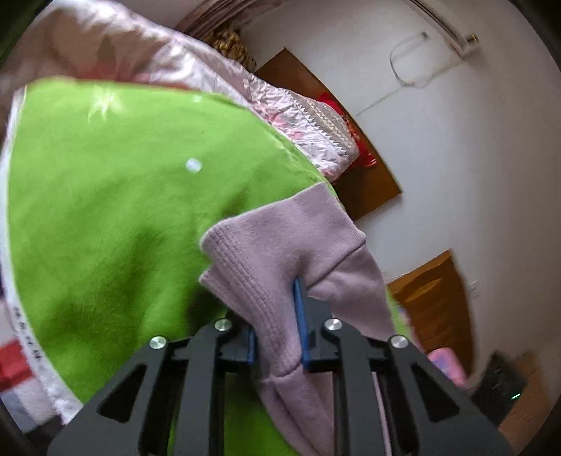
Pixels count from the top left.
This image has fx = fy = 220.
What's the as-the-crow-flies distance from pixel 107,159 to pixel 135,223 in millimeters?

~46 millimeters

which is deeper pixel 272,300 or pixel 368,350

pixel 272,300

Compute the depth of pixel 135,223 in camera coordinates. Answer in millimeters.

~83 millimeters

